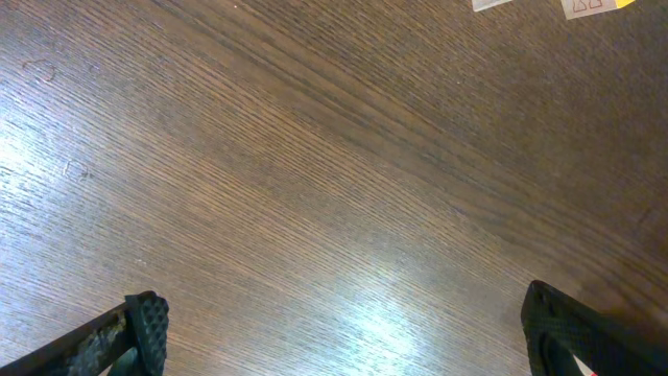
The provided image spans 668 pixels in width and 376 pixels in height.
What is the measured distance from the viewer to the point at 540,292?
0.083 m

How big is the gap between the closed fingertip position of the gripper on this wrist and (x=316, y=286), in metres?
0.123

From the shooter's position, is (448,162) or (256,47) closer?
(256,47)

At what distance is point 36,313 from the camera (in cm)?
20.8

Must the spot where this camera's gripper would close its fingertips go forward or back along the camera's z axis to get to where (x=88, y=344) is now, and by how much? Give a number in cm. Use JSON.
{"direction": "back", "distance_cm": 2.9}

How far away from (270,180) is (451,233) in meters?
0.114

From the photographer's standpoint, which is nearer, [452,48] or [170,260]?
[452,48]

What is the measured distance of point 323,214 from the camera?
0.199 metres

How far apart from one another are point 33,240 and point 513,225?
0.284 m

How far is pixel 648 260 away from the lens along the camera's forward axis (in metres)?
0.225

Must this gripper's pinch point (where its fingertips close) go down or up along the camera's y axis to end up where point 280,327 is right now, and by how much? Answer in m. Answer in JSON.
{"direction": "down", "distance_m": 0.058}

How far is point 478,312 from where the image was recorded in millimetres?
230

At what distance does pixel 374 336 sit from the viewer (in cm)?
23.1

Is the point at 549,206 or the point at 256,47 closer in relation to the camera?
the point at 256,47

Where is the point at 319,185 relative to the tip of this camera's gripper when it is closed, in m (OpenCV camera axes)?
(-0.007, -0.036, 0.098)

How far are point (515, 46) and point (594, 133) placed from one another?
0.072 m

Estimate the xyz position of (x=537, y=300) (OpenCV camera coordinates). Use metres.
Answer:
(0.050, 0.028, 0.083)

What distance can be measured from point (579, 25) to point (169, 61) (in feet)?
0.695

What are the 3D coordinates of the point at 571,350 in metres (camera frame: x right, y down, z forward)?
(0.049, 0.033, 0.069)

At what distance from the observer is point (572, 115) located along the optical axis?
190 millimetres

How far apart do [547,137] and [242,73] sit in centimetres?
17.3

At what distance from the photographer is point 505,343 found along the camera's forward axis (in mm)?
240

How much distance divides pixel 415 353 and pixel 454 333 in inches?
1.20

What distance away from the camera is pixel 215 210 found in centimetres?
19.4

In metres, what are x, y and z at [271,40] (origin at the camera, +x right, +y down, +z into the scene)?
(-0.031, -0.074, 0.168)
